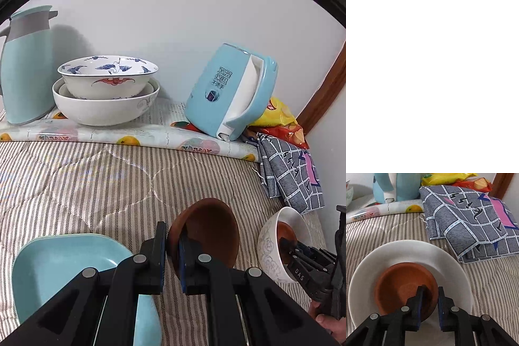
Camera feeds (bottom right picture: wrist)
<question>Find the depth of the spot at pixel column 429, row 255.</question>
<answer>roughly 11.3 cm</answer>
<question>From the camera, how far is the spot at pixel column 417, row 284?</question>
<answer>roughly 11.6 cm</answer>
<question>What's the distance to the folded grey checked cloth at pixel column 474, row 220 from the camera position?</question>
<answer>roughly 18.5 cm</answer>
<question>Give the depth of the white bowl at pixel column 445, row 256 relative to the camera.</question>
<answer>roughly 10.8 cm</answer>
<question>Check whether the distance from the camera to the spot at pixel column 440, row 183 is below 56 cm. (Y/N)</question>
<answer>Y</answer>
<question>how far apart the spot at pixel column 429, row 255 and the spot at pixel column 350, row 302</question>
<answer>roughly 9.8 cm</answer>
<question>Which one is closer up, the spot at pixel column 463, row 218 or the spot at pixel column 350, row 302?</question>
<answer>the spot at pixel column 350, row 302</answer>
